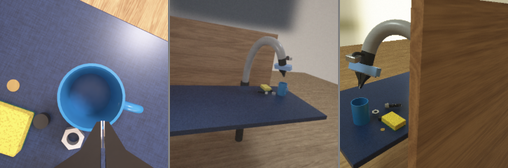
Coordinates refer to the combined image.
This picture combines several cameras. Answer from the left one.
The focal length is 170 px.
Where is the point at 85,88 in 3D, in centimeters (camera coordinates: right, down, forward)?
(0.4, 0.7, 29.7)

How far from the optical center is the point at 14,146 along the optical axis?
26.9cm

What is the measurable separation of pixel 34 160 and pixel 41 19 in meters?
0.24

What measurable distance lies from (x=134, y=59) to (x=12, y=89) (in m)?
0.21

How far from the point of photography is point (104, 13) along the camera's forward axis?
30.3 centimetres

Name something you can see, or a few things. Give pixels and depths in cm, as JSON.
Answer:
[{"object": "mug", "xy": [92, 96], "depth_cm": 29.6}, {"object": "coin", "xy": [13, 85], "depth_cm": 30.2}, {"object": "nut", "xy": [72, 144], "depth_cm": 28.8}, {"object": "cap", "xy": [41, 120], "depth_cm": 28.3}]

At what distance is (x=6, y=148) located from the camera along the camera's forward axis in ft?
0.88

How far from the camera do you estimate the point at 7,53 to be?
306 millimetres

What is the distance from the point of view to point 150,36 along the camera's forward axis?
30.0 centimetres

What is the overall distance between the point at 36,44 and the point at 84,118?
0.15 m

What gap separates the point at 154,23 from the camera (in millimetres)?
1008

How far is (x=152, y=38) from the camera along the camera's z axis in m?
0.30

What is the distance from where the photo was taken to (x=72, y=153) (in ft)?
0.98

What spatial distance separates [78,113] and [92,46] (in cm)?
11.8

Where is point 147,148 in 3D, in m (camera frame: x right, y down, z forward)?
(0.111, 0.113, 0.296)
